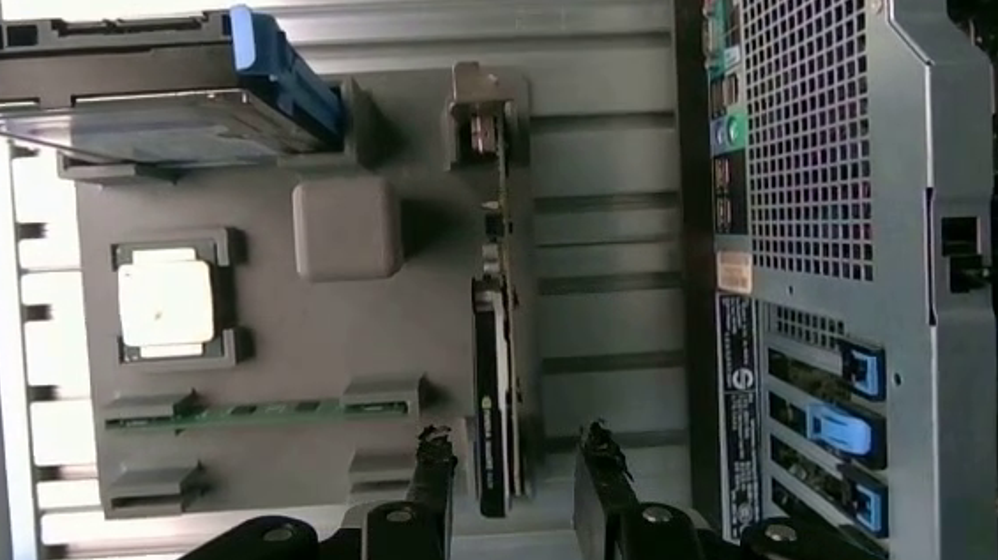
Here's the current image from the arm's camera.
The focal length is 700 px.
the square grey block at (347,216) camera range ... 19.4 centimeters
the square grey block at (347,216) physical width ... 2.9 centimeters
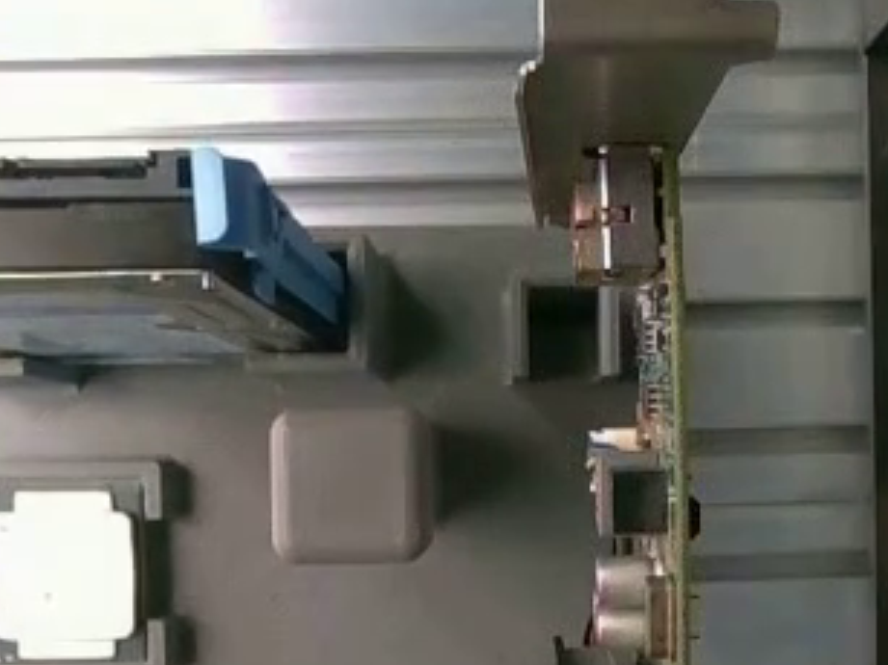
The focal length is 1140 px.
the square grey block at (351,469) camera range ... 21.0 centimeters
